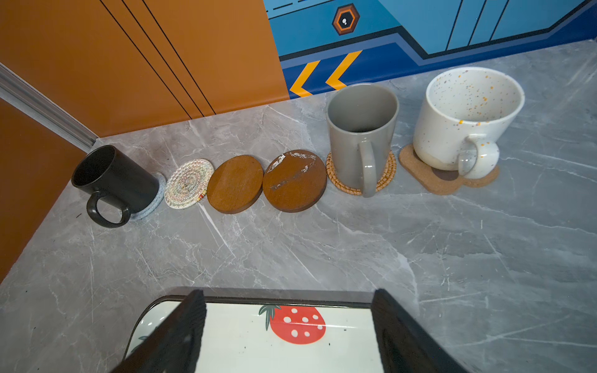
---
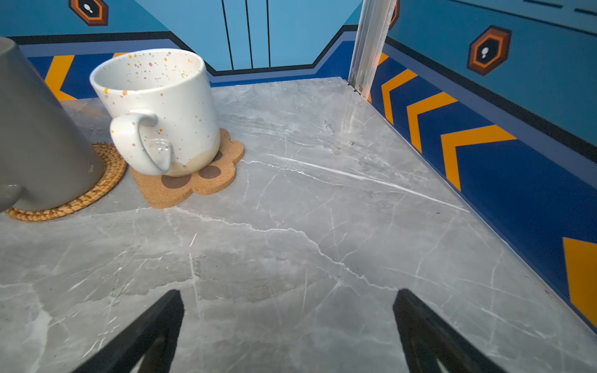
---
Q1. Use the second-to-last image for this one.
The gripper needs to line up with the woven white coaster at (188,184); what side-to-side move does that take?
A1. 19.5 cm left, approximately.

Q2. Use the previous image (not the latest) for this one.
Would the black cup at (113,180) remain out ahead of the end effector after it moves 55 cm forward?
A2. No.

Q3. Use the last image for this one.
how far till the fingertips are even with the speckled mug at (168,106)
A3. About 11.4 cm, forward only.

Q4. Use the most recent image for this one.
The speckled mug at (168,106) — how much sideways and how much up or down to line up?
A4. Needs 9.6 cm left and 6.1 cm up to point at the speckled mug at (168,106).

